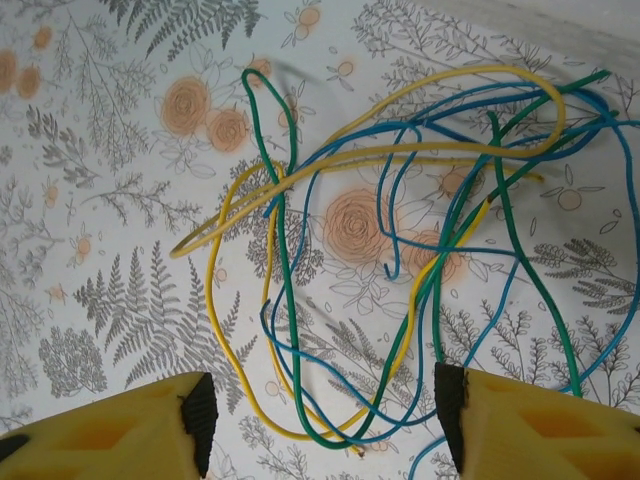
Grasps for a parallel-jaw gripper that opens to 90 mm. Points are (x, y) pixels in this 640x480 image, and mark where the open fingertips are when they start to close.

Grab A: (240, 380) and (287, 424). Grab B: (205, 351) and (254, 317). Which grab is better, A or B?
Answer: B

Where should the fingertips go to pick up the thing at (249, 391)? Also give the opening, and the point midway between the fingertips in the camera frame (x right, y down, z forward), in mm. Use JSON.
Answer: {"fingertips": [[231, 391], [266, 363]], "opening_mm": 30, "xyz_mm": [-43, 79, 223]}

